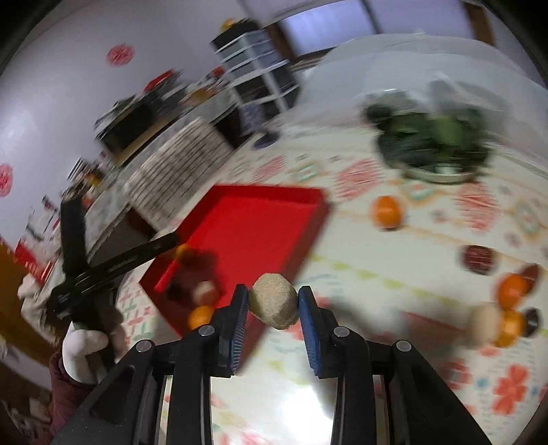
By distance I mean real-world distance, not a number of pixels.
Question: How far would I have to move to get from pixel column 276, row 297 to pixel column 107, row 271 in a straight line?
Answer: 15.4 cm

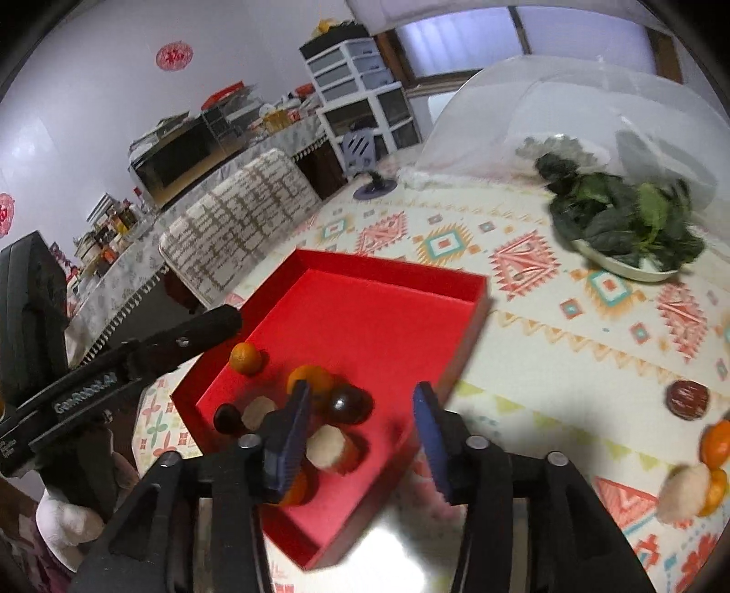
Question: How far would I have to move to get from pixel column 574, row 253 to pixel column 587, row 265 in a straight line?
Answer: 2.2 cm

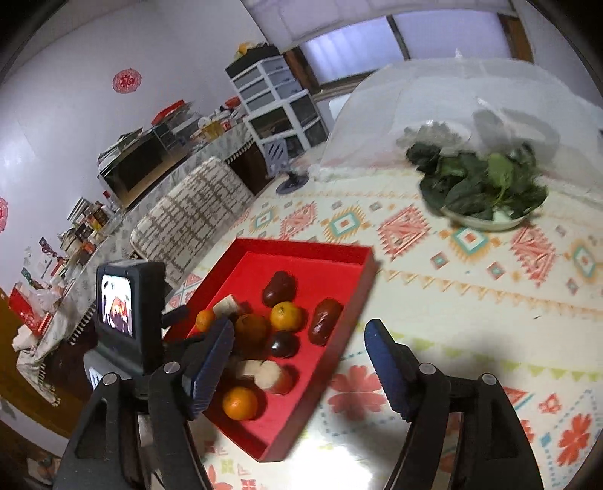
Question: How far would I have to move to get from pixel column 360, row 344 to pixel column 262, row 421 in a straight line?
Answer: 12.4 cm

